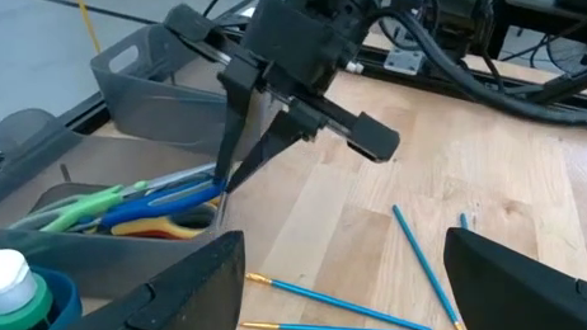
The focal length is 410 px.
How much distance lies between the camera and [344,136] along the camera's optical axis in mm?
288

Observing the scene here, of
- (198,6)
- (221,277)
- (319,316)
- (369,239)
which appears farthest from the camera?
(198,6)

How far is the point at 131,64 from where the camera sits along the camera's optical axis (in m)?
0.505

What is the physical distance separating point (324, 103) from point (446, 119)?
12.85 inches

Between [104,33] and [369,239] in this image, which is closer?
[369,239]

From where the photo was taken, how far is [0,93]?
6.724 feet

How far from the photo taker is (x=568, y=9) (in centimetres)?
74.7

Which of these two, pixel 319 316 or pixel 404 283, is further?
pixel 404 283

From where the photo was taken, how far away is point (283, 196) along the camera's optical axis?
1.369ft

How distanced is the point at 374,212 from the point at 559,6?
644mm

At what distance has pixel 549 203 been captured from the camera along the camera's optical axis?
0.435m

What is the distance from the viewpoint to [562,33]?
0.746m

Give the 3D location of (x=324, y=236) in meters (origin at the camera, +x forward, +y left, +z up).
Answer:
(0.379, -0.029, -0.066)

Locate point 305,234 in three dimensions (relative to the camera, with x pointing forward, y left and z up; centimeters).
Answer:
(37.9, -1.1, -6.4)

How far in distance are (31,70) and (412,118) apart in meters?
2.360

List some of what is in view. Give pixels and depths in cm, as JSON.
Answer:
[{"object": "blue scissors", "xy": [193, 192], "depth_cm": 31.7}]

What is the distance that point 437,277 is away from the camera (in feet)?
1.150

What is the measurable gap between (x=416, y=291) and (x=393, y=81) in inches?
14.54
